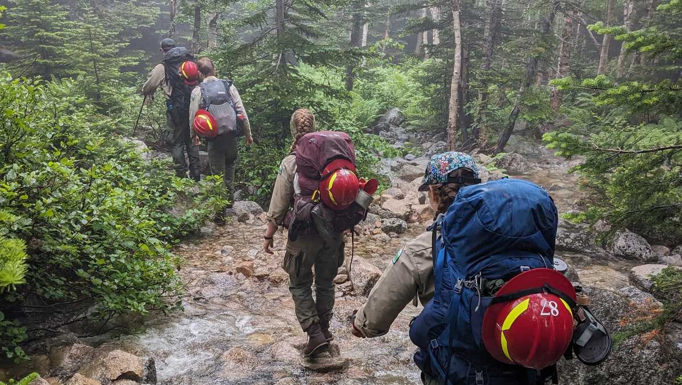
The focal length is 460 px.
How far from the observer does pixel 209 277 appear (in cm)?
684

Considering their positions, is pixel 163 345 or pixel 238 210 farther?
pixel 238 210

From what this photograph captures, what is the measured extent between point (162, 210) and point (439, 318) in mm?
6550

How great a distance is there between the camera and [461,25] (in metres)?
17.2

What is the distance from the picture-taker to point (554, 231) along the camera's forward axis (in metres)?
2.18

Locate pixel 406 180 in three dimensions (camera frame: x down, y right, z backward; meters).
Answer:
(-0.40, 2.20, -15.59)

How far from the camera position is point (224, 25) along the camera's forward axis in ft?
44.5

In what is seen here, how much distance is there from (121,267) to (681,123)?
13656 millimetres

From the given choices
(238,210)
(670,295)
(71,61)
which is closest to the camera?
(670,295)

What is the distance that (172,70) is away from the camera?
28.9ft

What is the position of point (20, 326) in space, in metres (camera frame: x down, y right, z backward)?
(1.13, -2.71, -3.91)

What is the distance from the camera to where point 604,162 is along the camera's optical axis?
4.19 m

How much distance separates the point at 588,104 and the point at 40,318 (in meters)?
20.6

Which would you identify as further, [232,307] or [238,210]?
[238,210]

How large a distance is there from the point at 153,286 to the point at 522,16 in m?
19.6

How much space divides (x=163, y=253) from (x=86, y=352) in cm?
125

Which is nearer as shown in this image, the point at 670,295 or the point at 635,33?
the point at 635,33

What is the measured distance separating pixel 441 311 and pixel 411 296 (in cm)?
35

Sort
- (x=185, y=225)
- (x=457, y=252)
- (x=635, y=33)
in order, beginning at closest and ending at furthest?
(x=457, y=252)
(x=635, y=33)
(x=185, y=225)

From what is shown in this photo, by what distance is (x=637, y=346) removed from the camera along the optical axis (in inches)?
158

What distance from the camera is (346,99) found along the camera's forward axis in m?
11.9

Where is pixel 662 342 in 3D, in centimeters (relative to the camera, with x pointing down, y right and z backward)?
(129, 277, -397)

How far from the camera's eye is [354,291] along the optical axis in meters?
6.80
